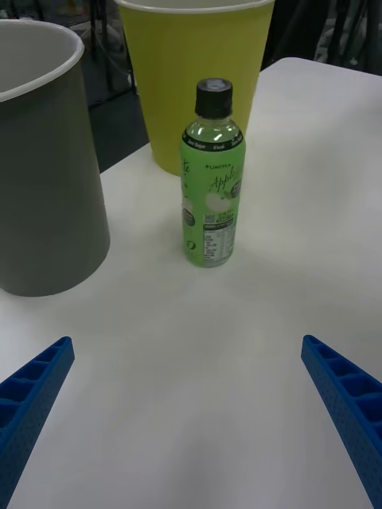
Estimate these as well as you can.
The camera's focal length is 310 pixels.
[request] How wide is the bottle, for grasping purposes? Use a full sentence.
[reply] From the image, the width of the bottle is estimated at 0.058m.
[request] gripper aperture needed for the black cap? Use a full sentence.
[reply] The physical width of the black cap comes out to 0.028m.
[request] I'd like the distance from the camera to the gray bin. Use a full sentence.
[reply] The photo places the gray bin at a depth of 0.300m.
[request] How far is the bottle located at column 212, row 154 away from the gray bin located at column 53, row 221? Use a full sentence.
[reply] Measured in 3D, the distance from the bottle located at column 212, row 154 to the gray bin located at column 53, row 221 is 0.163m.
